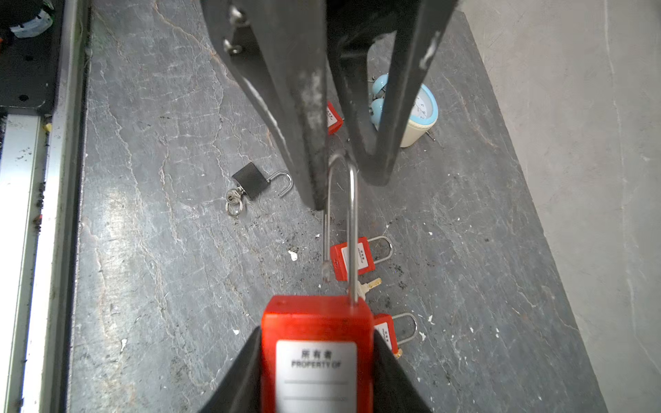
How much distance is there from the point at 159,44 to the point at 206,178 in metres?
0.165

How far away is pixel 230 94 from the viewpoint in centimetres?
29.2

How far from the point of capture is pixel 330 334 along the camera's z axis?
0.263 feet

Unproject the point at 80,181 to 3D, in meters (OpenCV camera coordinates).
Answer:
(-0.220, -0.021, 0.217)

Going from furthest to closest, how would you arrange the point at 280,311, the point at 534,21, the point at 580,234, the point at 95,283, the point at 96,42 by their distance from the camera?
1. the point at 534,21
2. the point at 580,234
3. the point at 96,42
4. the point at 95,283
5. the point at 280,311

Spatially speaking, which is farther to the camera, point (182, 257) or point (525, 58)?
point (525, 58)

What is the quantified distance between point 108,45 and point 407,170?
404 millimetres

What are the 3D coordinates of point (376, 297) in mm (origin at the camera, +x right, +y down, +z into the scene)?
(76, 108, 293)

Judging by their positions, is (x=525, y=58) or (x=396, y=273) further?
(x=525, y=58)

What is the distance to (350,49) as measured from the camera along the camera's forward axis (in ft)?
0.367

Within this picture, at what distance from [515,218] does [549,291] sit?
0.429ft

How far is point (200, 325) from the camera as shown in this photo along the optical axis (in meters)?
0.220

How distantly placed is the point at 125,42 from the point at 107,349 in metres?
0.297

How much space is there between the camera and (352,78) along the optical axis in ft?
0.388

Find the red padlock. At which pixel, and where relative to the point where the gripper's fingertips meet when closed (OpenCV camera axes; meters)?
(316, 318), offset (0.001, -0.014, -0.014)

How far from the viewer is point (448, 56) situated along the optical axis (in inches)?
19.46

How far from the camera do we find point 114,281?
206mm

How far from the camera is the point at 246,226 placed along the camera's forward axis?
10.15 inches
